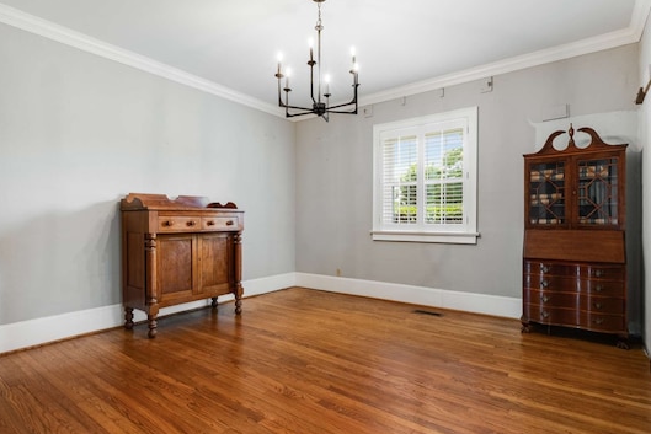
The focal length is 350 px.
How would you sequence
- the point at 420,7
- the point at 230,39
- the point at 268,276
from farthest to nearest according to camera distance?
the point at 268,276
the point at 230,39
the point at 420,7

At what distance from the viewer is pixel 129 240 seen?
3406 mm

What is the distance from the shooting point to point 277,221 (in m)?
5.30

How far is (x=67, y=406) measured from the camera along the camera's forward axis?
1941 mm

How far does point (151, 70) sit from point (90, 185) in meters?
1.40

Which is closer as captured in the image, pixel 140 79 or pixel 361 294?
pixel 140 79

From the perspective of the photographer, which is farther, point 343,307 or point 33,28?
point 343,307

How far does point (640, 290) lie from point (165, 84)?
5.09 metres

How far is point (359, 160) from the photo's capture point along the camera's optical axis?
16.1ft

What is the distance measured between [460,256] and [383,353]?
183 centimetres

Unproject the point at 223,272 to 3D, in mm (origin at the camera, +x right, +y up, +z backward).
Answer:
(-1126, -615, -3837)

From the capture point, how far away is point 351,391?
6.92 ft

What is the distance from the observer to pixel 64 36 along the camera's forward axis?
3.17 metres

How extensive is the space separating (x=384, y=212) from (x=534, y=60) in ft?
7.57

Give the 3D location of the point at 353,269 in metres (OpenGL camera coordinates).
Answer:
(0.40, -0.75, -4.92)

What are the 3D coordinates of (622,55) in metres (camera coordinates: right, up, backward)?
(2.71, 1.47, -3.24)

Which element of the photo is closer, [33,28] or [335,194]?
[33,28]

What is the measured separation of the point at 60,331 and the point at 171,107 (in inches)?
98.4

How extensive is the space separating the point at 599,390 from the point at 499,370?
560mm

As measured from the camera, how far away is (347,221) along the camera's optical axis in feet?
16.4

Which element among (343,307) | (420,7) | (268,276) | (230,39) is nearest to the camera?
(420,7)

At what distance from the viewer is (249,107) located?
4.88 m

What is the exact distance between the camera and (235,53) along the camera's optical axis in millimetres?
3595
